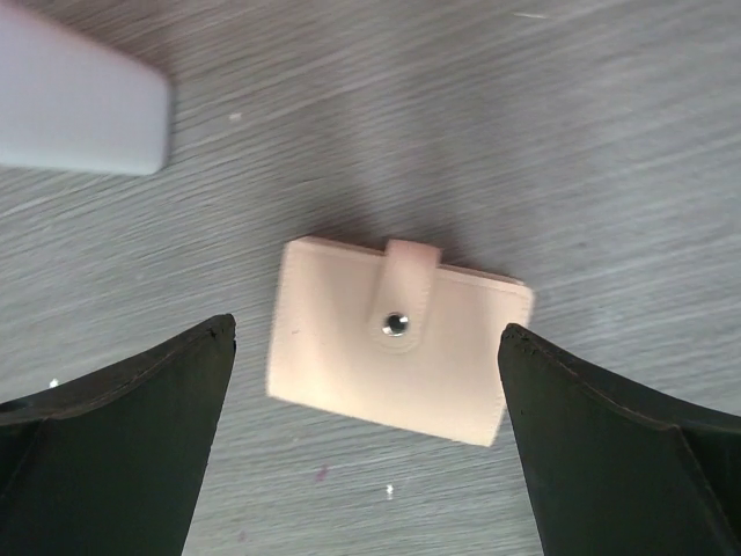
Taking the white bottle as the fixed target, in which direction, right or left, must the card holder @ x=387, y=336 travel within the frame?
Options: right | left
left
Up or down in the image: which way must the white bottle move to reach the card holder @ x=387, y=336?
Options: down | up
down
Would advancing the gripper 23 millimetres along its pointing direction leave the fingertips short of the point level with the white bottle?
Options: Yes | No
Yes
